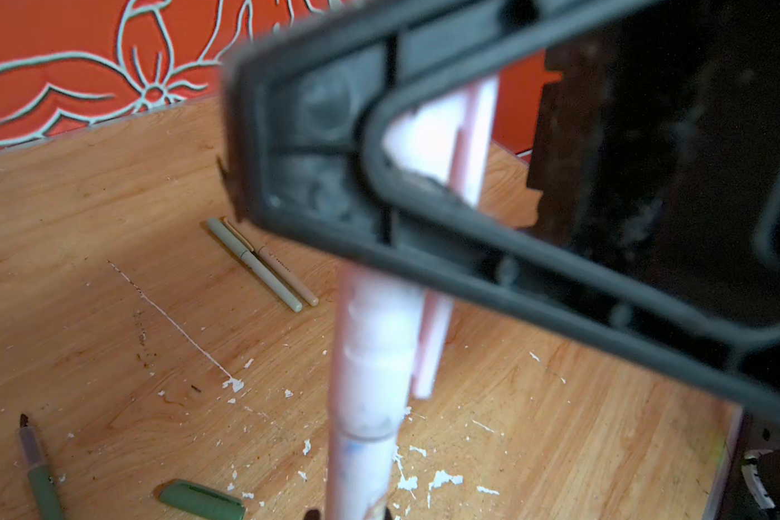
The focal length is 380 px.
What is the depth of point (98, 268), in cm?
35.2
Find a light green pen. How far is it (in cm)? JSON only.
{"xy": [252, 264], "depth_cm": 37.6}
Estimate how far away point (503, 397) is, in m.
0.356
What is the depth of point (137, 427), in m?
0.284
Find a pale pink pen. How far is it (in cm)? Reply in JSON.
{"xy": [353, 490], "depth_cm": 6.4}
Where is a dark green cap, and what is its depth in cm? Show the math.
Position in the image: (203, 503)
Endpoints: (159, 486), (244, 516)
Apparent size = √((244 − 159)² + (516 − 486)²) = 90 px
Actual size ≈ 6.2 cm
Distance from the camera = focal length × actual size / apparent size = 380 × 6.2 / 90 = 26.2 cm
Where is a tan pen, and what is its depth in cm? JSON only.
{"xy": [287, 275], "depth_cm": 37.7}
